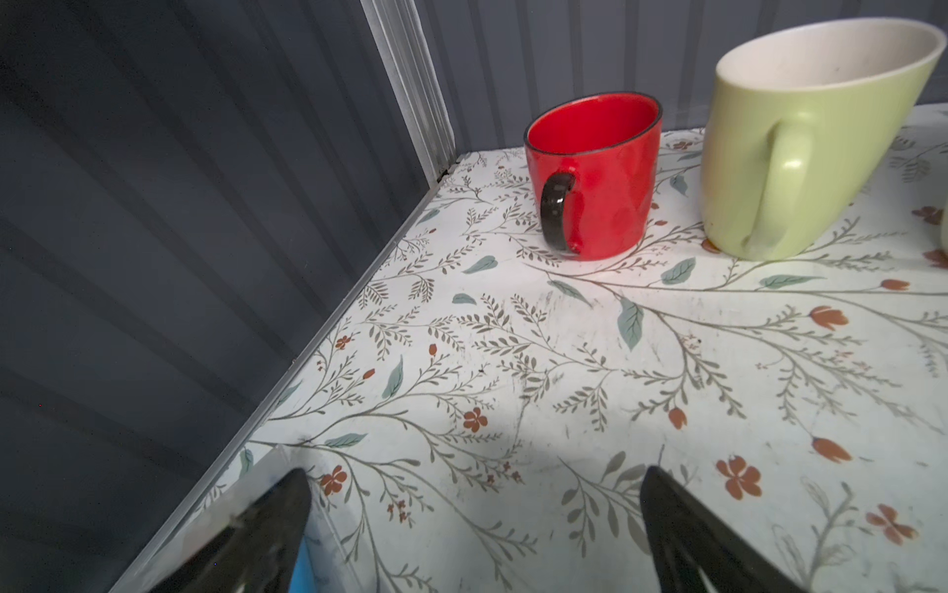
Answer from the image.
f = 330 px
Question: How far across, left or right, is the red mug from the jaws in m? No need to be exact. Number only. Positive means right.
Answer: 0.08

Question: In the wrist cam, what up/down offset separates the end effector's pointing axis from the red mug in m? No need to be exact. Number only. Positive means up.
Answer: 0.06

